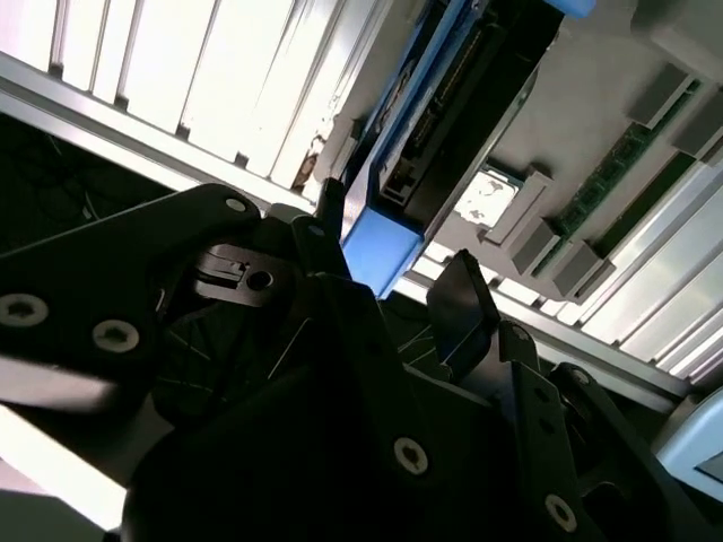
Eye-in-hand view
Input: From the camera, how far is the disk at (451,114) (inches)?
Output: About 4.8 inches.
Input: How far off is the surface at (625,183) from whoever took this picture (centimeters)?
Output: Looks like 27.9 centimeters.
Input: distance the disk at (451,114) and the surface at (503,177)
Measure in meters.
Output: approx 0.161 meters
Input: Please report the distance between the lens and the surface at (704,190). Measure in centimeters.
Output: Approximately 29.0 centimeters.
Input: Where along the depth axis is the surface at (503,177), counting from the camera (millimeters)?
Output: Roughly 271 millimeters from the viewpoint.
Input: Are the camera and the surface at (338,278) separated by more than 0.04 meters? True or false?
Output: True
